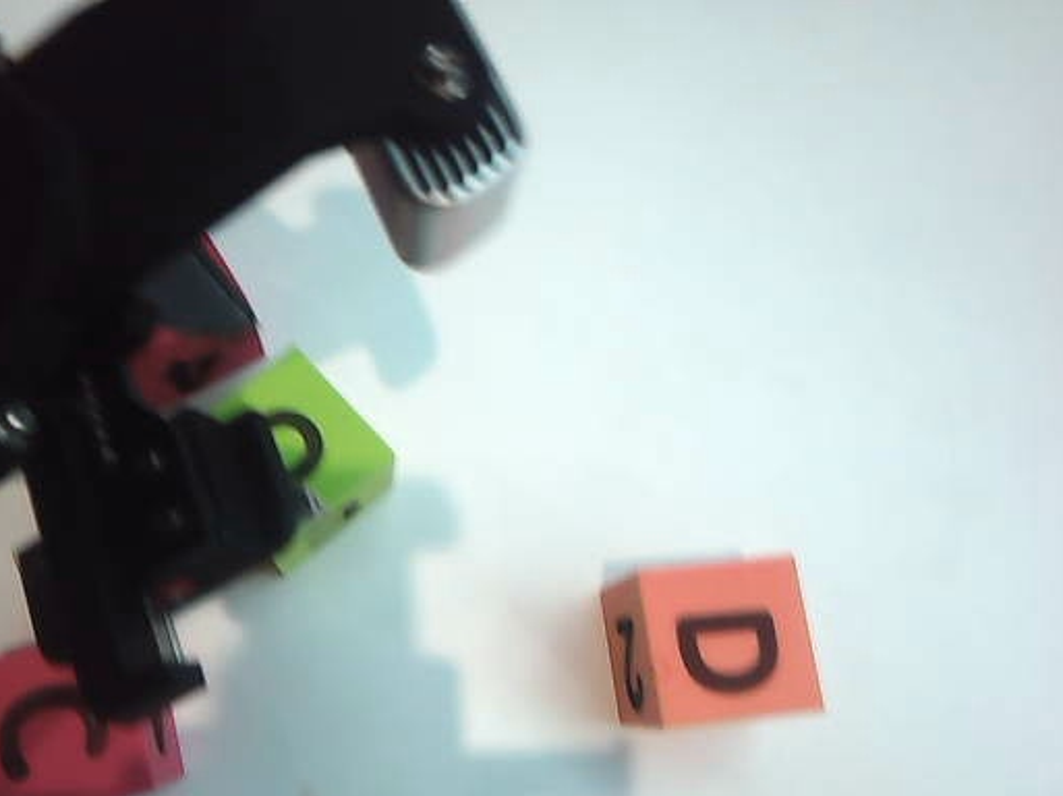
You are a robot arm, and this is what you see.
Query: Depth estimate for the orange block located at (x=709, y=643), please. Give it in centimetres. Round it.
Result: 29 centimetres
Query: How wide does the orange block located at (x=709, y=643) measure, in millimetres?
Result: 66 millimetres
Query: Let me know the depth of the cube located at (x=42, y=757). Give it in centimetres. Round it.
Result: 28 centimetres
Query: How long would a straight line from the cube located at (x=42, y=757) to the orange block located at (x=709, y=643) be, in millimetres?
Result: 203 millimetres
